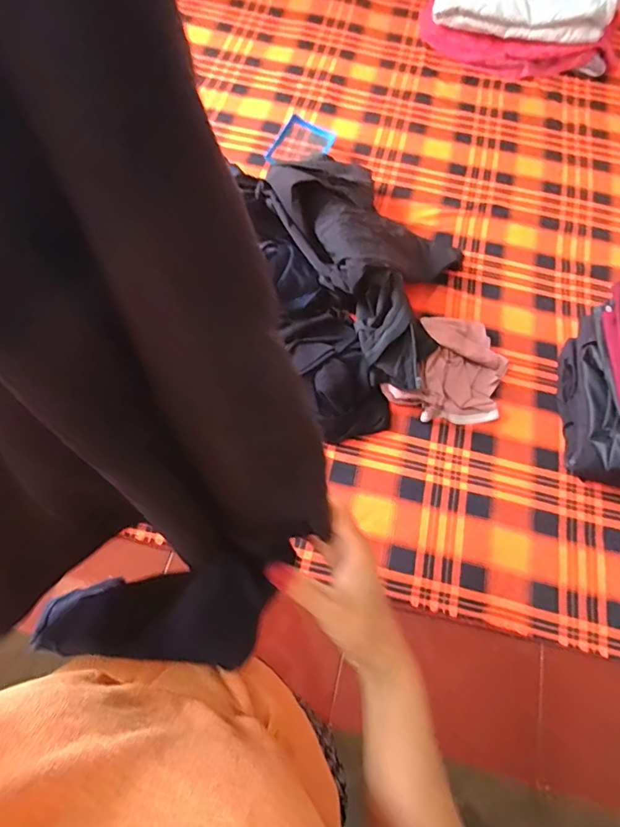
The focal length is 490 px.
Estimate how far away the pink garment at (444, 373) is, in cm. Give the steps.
Edge pixels: (380, 386), (499, 385)
Actual size: about 22.1 cm
Size in the image = sqrt((499 - 380)^2 + (386 - 385)^2) = 119 px
Depth = focal length * actual size / size in the image = 490 * 22.1 / 119 = 91.0 cm
